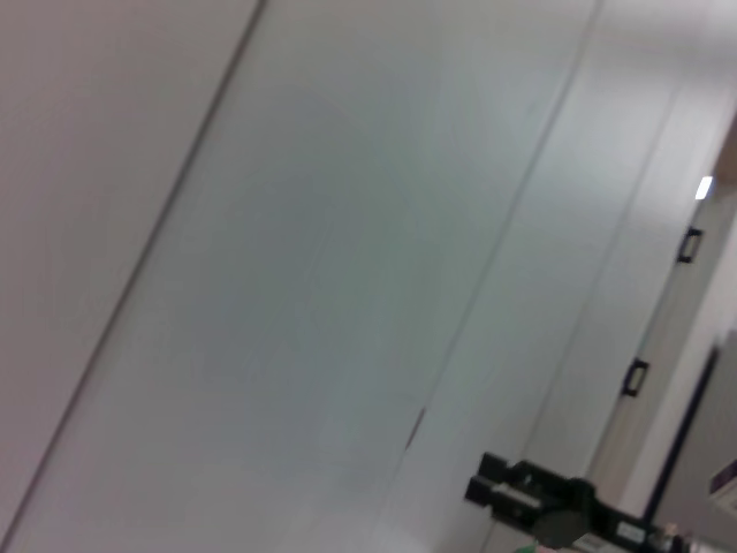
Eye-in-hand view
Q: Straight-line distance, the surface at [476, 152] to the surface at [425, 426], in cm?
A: about 21.9 cm
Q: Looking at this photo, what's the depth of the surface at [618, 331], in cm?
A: about 82.0 cm
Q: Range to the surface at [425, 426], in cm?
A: about 56.2 cm
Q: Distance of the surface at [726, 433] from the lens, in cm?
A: about 112.9 cm
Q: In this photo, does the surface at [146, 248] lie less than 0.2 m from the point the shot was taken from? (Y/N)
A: N
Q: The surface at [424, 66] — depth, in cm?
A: about 43.2 cm
